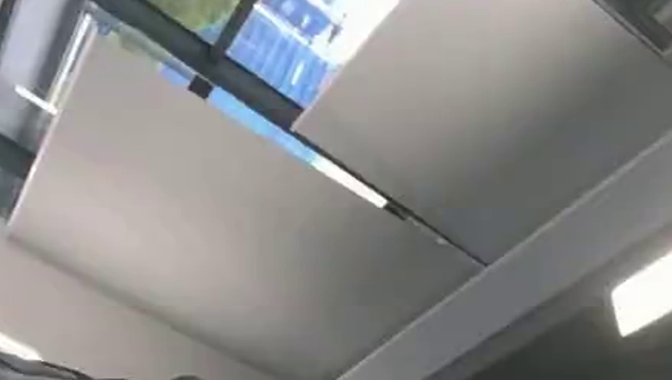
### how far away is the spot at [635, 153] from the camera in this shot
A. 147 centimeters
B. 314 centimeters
B

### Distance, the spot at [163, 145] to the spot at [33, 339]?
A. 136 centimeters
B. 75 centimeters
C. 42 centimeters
A

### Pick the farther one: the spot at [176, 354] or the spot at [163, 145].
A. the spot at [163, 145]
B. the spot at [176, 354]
B

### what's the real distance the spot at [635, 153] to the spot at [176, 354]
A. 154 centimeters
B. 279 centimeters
B

